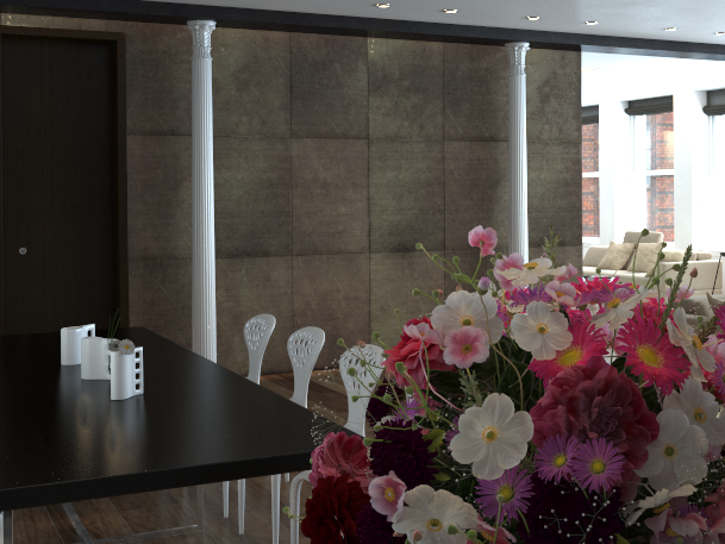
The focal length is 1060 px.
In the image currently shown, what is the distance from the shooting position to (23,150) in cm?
836

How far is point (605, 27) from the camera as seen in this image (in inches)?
364

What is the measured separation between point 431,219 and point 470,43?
1658mm

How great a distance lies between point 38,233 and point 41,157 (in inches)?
23.5

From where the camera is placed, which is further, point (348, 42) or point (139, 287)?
point (348, 42)

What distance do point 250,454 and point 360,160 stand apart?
6.18 meters

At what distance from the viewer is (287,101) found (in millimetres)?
8947

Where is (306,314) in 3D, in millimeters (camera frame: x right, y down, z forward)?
(-475, 363, 9144)

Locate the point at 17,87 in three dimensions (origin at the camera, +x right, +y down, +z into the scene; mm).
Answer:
(-2677, -1438, 8306)

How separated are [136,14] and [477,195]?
351 cm

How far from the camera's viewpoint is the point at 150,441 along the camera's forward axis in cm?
348

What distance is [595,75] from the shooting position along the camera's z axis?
13.1 m

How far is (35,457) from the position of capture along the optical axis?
3.29 meters

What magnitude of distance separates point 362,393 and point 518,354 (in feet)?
12.2

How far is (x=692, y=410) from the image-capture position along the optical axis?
3.04ft

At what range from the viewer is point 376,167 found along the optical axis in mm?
9320

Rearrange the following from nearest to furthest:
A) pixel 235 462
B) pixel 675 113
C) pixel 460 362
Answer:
1. pixel 460 362
2. pixel 235 462
3. pixel 675 113

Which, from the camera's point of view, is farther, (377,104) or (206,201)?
(377,104)

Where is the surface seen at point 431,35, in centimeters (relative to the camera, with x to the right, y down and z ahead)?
(60, -205, 902)

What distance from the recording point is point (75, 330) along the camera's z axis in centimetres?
506

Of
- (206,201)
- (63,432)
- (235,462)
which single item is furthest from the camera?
(206,201)

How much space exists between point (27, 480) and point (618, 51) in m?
8.29
